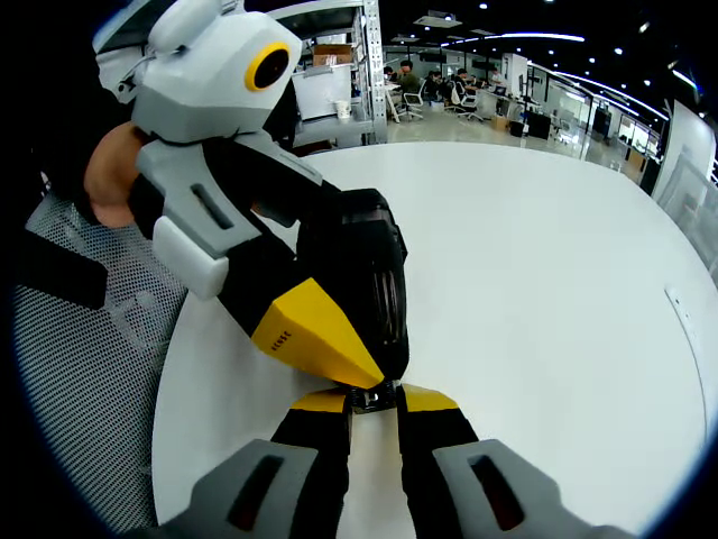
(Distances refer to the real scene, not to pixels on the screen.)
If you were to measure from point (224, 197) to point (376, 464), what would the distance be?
143mm

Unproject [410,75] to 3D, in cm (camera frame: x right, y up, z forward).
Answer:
(77.9, 369.0, 319.1)

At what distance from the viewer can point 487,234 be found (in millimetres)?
209

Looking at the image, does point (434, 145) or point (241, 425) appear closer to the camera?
point (241, 425)

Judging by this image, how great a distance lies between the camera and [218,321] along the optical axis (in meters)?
0.167

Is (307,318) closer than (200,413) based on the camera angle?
Yes

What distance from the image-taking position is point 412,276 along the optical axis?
0.182 m

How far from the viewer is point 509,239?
20.2 cm

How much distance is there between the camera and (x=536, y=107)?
2.617m

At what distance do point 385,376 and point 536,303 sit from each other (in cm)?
13.4

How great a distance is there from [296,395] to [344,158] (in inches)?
14.54

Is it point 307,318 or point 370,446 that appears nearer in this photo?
point 307,318

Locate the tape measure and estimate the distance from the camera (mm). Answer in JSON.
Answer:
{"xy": [365, 271], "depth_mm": 90}

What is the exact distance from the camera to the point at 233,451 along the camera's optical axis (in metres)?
0.098

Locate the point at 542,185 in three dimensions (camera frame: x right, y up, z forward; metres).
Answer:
(0.277, 0.143, 0.284)

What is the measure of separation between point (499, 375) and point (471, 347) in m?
0.027

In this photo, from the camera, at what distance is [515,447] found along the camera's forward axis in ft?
0.289

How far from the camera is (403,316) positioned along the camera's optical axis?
0.097 meters
